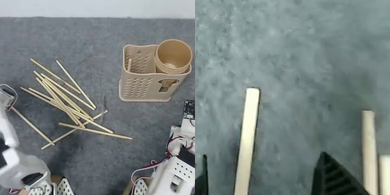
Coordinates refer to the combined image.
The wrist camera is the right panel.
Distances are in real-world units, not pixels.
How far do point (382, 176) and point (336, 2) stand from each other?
0.267 ft

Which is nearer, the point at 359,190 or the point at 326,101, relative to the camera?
the point at 359,190

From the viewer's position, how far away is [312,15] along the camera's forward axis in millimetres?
153

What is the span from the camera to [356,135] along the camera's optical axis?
0.540ft

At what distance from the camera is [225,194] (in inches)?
5.77

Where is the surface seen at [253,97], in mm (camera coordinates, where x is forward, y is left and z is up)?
(147, 16, 0)

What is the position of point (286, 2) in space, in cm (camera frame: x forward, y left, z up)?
(14.8, 0.3, 3.9)

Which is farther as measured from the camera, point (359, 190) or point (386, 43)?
point (386, 43)

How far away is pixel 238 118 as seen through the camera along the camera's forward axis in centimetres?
14.6

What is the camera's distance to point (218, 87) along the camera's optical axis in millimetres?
142

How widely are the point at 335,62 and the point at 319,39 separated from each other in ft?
0.041

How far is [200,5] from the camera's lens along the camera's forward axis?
0.455 ft

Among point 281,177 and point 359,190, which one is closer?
point 359,190

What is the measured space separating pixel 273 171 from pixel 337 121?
36 mm

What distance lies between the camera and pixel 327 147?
6.30 inches

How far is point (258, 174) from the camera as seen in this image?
0.151 m
